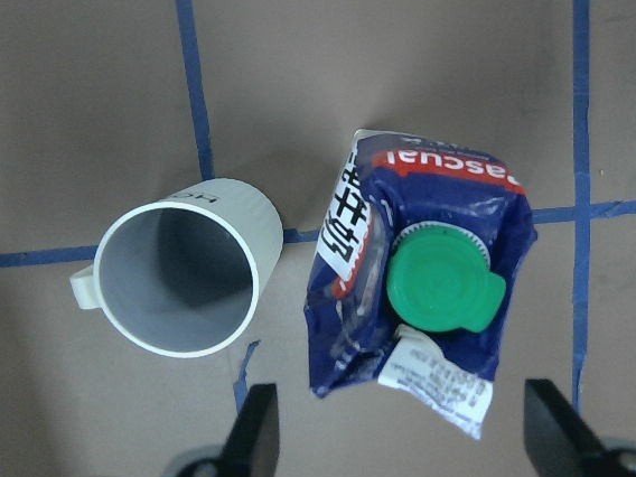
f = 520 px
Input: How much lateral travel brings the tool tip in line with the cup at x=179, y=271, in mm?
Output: left by 133 mm
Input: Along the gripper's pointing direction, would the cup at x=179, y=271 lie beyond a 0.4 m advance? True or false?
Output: false
